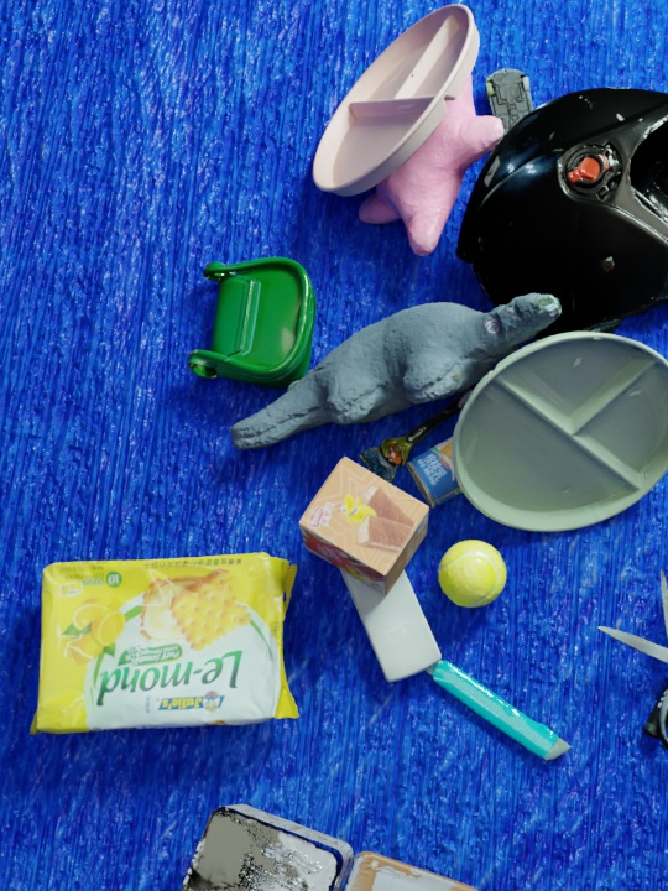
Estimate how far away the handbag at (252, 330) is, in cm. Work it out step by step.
Edges: (264, 257), (264, 386)
True span ≈ 13.0 cm
Apparent span = 386 - 257 = 129 px
Focal length ≈ 1140 px
Depth = focal length * true span / apparent span = 1140 * 13.0 / 129 = 114.9 cm
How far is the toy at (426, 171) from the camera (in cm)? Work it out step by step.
Edges: (468, 78), (379, 223)
True span ≈ 17.5 cm
Apparent span = sqrt((468 - 379)^2 + (223 - 78)^2) = 170 px
Depth = focal length * true span / apparent span = 1140 * 17.5 / 170 = 117.4 cm
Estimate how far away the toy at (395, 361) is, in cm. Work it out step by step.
Edges: (232, 427), (555, 321)
True span ≈ 32.8 cm
Apparent span = sqrt((555 - 232)^2 + (427 - 321)^2) = 340 px
Depth = focal length * true span / apparent span = 1140 * 32.8 / 340 = 110.0 cm
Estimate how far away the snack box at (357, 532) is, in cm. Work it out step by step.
Edges: (315, 495), (413, 555)
True span ≈ 10.7 cm
Apparent span = sqrt((413 - 315)^2 + (555 - 495)^2) = 115 px
Depth = focal length * true span / apparent span = 1140 * 10.7 / 115 = 106.1 cm
